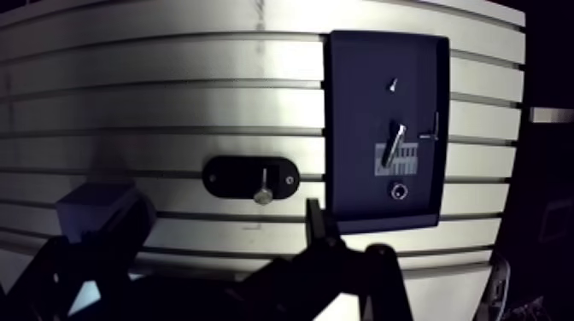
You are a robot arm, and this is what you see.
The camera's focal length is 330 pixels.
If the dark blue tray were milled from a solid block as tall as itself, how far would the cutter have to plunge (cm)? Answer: 2.4
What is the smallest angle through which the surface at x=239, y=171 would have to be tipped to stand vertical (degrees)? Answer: 70
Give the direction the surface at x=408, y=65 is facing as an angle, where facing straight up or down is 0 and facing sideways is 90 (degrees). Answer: 1
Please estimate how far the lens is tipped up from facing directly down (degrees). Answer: 15
